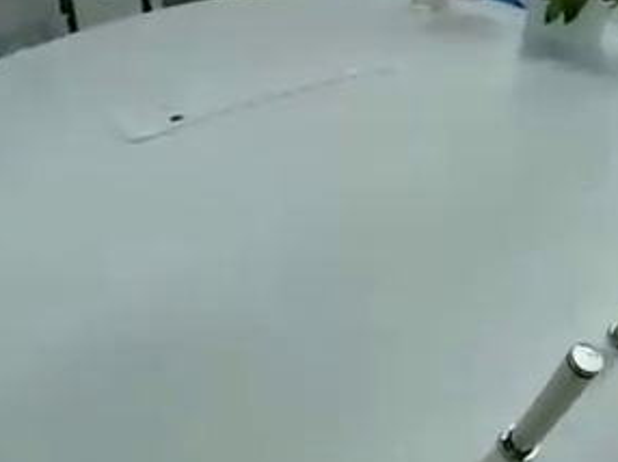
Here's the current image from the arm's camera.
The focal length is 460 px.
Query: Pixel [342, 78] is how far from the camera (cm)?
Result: Somewhere near 45.5 centimetres.
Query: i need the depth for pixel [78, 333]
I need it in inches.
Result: 7.6 inches.
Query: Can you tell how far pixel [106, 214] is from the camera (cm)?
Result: Its depth is about 26.7 centimetres.
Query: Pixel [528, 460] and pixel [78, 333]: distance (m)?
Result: roughly 0.203 metres
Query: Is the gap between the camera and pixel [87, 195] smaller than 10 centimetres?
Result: nope
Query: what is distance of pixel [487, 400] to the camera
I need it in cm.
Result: I'd say 16.7 centimetres.
